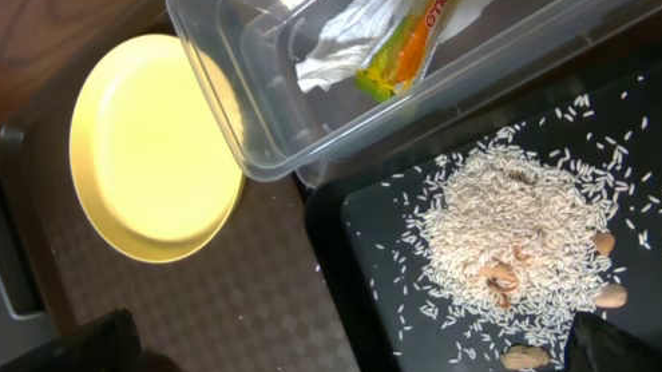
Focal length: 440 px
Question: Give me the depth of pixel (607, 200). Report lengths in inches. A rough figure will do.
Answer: ~10 inches.

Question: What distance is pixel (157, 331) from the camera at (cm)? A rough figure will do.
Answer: ~39 centimetres.

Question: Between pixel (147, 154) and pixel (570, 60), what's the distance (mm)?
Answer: ~330 millimetres.

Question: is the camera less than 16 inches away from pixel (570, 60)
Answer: Yes.

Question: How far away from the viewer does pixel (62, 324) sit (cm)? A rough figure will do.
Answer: ~43 centimetres.

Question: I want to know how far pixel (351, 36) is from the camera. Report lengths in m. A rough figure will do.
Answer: ~0.28 metres.

